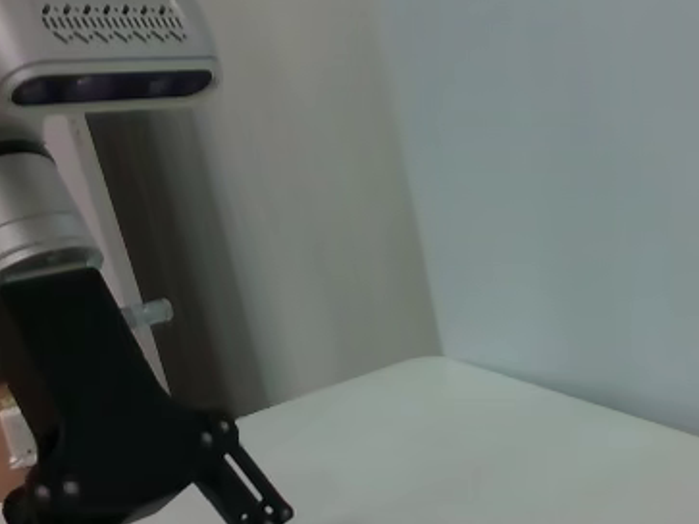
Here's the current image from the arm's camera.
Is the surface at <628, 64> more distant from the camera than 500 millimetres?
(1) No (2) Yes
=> 2
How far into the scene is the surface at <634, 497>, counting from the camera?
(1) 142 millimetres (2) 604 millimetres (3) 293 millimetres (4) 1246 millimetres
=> 2
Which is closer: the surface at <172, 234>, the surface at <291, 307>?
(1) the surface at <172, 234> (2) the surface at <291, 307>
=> 2
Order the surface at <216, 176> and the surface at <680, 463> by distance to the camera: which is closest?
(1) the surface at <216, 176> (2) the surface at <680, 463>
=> 2
